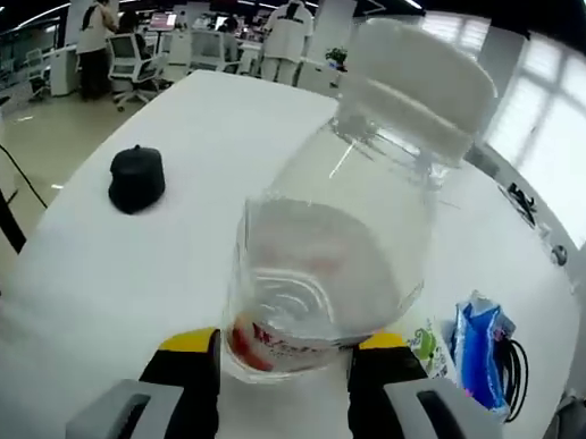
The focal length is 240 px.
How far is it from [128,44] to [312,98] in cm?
204.1

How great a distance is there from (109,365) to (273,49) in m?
2.71

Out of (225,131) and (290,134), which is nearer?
(225,131)

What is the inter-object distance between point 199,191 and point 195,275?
0.348 feet

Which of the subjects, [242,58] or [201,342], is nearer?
[201,342]

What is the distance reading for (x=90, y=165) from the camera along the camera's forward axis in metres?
0.22

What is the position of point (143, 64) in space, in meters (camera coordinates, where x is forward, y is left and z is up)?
(1.633, 1.430, 1.532)

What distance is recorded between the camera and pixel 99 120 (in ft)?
5.39

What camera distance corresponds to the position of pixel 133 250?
6.64 inches

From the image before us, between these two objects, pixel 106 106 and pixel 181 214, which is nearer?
pixel 181 214

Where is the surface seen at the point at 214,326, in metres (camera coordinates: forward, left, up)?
(0.151, 0.055, -0.075)

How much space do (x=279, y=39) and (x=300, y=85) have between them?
0.74 m

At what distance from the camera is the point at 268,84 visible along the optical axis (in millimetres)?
740

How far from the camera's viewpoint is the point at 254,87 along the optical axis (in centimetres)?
65.5

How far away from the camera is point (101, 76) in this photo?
168.7 centimetres

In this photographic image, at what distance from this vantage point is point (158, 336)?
130 mm

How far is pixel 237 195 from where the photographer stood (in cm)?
26.1

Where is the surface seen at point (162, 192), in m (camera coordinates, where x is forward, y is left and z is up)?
(0.222, 0.134, 0.029)

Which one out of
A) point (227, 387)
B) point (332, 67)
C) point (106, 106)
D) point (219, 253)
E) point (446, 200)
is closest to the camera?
point (227, 387)

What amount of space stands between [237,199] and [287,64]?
2625 mm

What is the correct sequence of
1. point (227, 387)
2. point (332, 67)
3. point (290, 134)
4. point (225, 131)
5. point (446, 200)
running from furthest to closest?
1. point (332, 67)
2. point (446, 200)
3. point (290, 134)
4. point (225, 131)
5. point (227, 387)

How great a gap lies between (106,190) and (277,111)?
42.2cm

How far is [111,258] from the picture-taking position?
0.15 metres
